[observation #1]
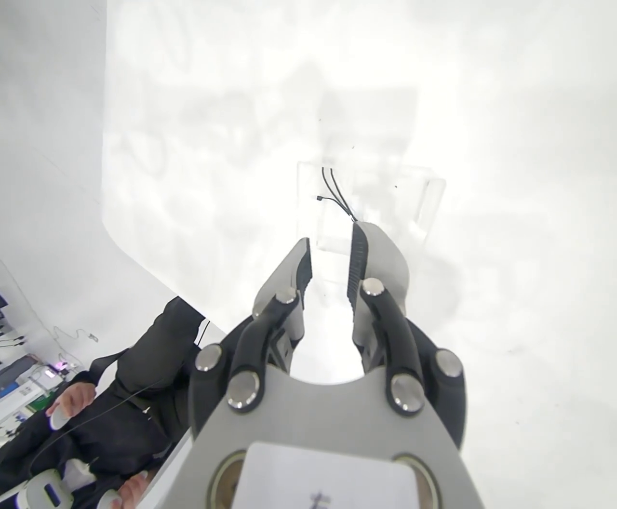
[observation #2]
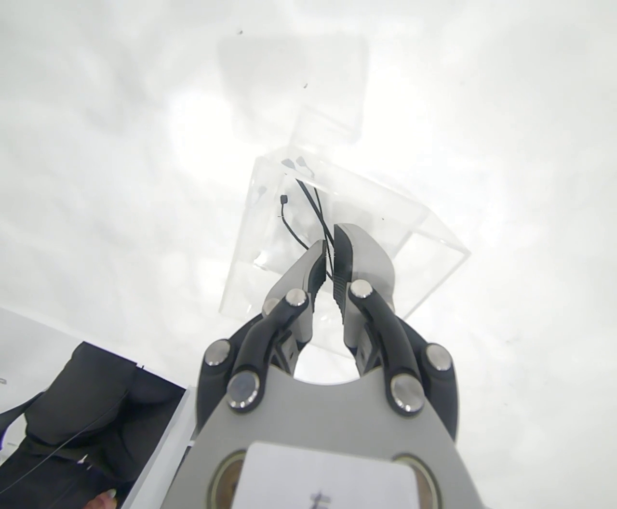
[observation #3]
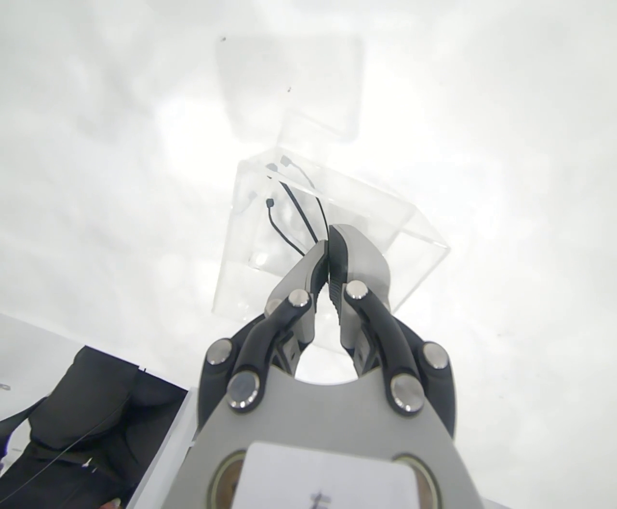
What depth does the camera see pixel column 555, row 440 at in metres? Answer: 0.249 meters
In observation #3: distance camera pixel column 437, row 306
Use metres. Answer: 0.167 meters
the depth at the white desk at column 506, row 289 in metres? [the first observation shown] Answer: 0.175 meters
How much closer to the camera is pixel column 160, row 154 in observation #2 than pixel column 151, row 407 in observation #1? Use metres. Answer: 0.660 meters
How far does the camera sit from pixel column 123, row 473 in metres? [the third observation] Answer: 0.690 meters
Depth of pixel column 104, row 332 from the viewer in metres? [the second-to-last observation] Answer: 0.214 meters
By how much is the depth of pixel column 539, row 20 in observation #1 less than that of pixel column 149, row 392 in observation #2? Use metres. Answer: 0.626 meters
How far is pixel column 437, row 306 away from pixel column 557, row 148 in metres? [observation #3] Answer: 0.118 meters
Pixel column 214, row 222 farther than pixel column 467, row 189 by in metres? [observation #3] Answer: 0.025 meters
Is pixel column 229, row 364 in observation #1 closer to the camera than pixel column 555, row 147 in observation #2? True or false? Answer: True
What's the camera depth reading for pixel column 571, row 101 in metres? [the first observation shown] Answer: 0.121 meters
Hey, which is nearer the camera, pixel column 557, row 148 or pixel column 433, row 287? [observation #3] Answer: Pixel column 557, row 148
